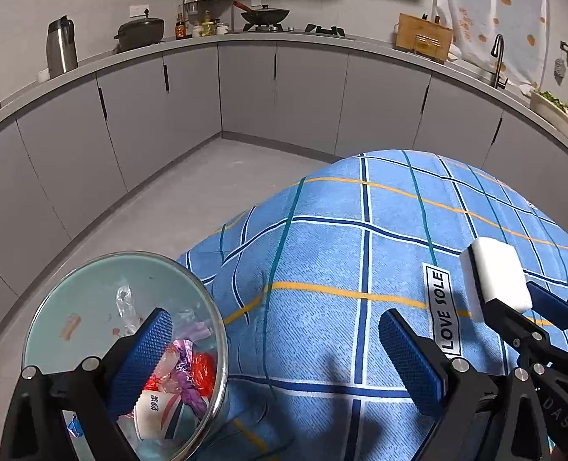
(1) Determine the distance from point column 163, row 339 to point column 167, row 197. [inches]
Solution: 51.4 inches
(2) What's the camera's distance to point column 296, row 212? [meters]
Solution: 0.267 meters
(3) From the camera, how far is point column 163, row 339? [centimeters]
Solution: 9.6 centimeters
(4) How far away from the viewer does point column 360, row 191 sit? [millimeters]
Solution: 289 millimeters
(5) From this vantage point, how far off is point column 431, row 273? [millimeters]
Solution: 215 millimeters
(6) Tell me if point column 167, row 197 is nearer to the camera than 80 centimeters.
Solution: No
